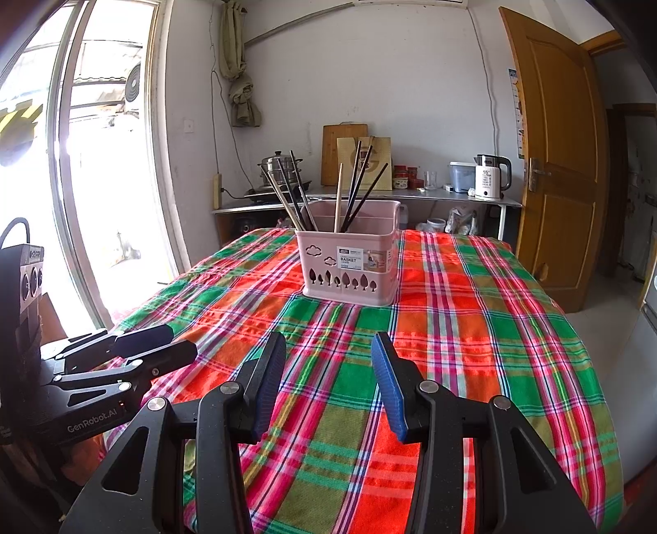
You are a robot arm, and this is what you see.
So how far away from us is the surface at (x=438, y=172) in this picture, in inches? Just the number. 57.7
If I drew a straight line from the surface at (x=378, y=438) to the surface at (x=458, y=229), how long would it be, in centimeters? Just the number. 156.3
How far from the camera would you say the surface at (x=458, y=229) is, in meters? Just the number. 1.450
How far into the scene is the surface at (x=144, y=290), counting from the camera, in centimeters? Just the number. 191.5
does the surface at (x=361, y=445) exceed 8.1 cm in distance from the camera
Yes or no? Yes
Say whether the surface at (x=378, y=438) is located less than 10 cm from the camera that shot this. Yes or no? No
